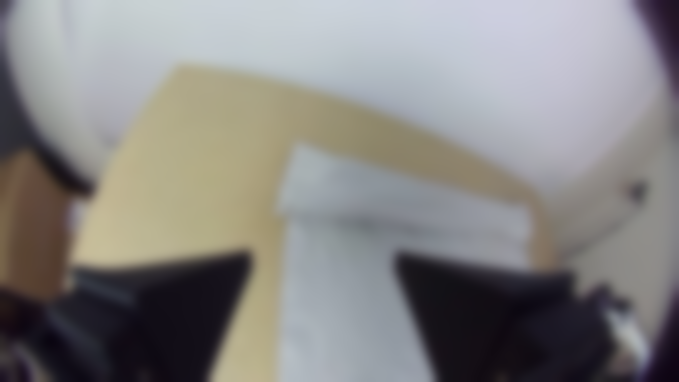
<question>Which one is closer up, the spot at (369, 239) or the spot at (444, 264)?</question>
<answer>spot at (444, 264)</answer>
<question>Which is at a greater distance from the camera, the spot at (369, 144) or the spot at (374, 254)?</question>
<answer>spot at (369, 144)</answer>
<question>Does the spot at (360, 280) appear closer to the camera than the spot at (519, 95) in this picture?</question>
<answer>Yes.</answer>
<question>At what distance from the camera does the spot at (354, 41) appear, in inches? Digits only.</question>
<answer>15.2</answer>
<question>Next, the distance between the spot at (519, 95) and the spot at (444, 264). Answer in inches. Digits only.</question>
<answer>25.0</answer>
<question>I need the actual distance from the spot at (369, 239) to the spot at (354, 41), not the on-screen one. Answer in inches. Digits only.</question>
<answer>13.8</answer>
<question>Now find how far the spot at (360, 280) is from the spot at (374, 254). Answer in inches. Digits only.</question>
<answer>1.8</answer>
